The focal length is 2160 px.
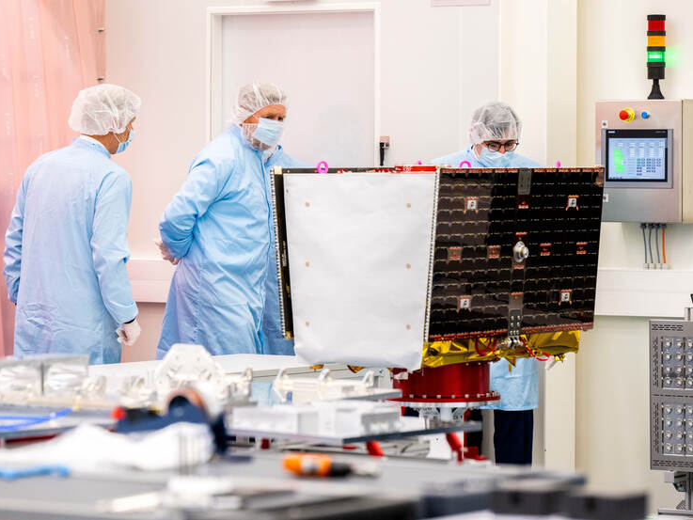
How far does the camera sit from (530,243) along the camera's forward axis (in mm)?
5604

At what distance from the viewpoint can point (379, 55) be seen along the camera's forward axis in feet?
33.2

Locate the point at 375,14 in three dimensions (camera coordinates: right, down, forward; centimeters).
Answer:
(14, -115, 1010)

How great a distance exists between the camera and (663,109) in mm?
9102

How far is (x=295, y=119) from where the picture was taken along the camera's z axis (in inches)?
415

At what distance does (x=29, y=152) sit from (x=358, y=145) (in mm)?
1965

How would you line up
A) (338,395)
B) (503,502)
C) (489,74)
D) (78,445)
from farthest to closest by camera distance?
1. (489,74)
2. (338,395)
3. (78,445)
4. (503,502)

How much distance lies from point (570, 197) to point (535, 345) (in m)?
0.51

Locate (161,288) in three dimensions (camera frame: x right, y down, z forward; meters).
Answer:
(-0.89, 0.14, 10.42)

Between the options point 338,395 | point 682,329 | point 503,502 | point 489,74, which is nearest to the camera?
point 503,502

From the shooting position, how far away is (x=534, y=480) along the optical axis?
329 cm

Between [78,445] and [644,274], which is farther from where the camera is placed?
[644,274]

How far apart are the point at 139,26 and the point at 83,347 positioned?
3.05 m

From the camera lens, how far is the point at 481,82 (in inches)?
392

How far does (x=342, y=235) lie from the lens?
5.32 meters

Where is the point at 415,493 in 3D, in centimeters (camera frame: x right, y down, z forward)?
(10, 34, 311)

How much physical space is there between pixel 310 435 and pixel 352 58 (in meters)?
6.38

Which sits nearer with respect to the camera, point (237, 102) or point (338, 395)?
point (338, 395)

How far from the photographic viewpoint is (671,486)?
9351 mm

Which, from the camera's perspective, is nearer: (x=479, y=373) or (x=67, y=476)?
(x=67, y=476)

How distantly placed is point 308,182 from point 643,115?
13.3 feet

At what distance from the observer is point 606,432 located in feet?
31.2

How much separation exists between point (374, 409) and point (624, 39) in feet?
17.6
